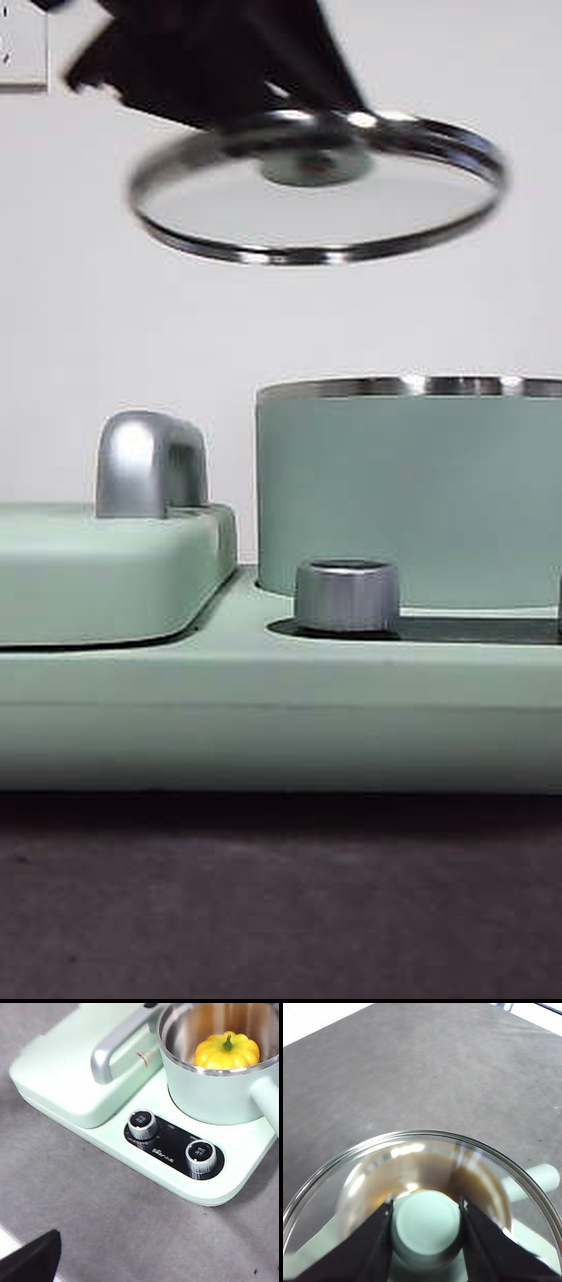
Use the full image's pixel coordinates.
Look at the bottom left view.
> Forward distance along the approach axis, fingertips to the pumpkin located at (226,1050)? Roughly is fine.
12 inches
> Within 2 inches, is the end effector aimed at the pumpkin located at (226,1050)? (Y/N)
N
